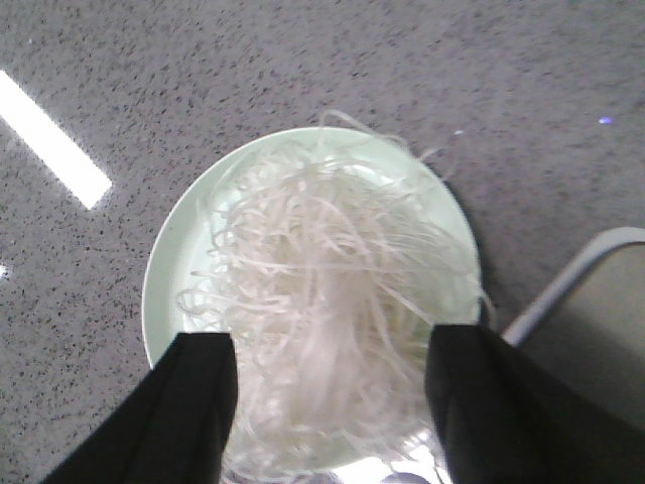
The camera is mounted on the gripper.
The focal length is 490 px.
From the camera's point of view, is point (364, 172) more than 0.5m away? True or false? False
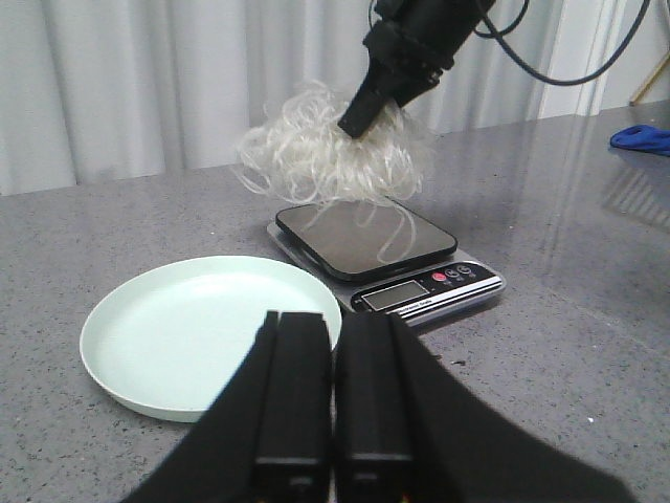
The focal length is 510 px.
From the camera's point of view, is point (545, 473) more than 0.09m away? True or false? False
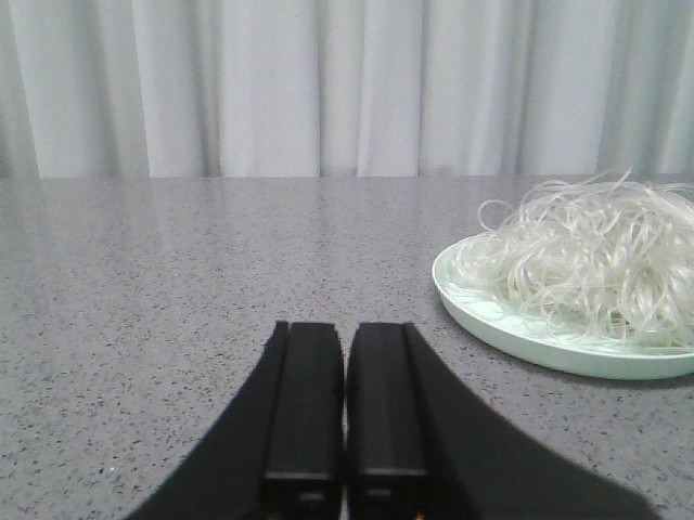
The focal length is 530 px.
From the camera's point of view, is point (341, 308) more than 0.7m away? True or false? False
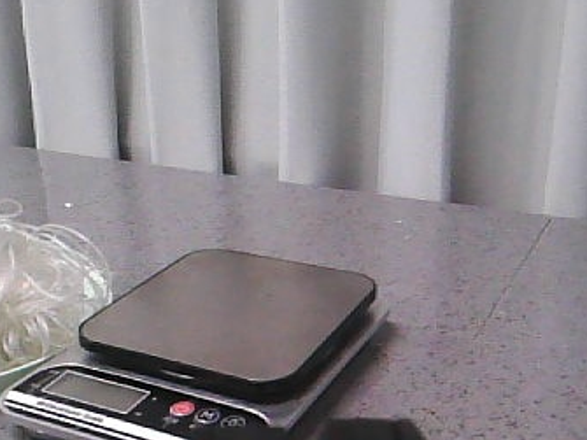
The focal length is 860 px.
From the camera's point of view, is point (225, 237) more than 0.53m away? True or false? True
